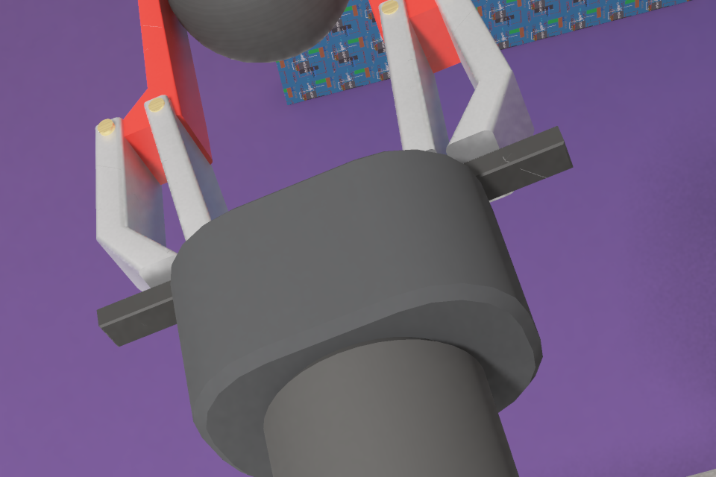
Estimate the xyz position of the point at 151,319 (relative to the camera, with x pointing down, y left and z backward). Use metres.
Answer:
(0.020, 0.051, -0.347)

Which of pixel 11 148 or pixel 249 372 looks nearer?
pixel 249 372

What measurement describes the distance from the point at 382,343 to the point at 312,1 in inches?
5.26

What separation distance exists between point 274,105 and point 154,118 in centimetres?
166.0

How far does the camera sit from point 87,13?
2.23 meters

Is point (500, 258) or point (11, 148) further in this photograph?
point (11, 148)

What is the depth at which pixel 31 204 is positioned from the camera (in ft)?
6.43

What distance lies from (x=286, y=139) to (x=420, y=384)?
1.69m

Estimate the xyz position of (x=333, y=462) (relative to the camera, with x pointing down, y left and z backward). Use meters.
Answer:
(0.045, 0.005, -0.280)

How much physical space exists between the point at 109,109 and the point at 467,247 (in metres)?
1.82

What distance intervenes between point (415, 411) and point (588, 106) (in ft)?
5.51

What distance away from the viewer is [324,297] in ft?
0.97

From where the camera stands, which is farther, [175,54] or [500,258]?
[175,54]

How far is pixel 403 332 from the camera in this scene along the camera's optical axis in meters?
0.30

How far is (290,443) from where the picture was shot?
0.954 feet

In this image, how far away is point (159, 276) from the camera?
0.34 m

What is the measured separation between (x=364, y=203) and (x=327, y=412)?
49mm

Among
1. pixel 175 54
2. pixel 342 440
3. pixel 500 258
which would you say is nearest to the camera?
pixel 342 440

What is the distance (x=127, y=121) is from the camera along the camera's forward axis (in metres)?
0.38

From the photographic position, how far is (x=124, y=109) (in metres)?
2.06

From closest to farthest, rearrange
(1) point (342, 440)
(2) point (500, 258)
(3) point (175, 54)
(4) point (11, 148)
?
(1) point (342, 440) → (2) point (500, 258) → (3) point (175, 54) → (4) point (11, 148)

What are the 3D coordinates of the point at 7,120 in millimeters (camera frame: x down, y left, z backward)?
(-176, 522, -2087)

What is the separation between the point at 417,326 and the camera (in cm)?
29.7
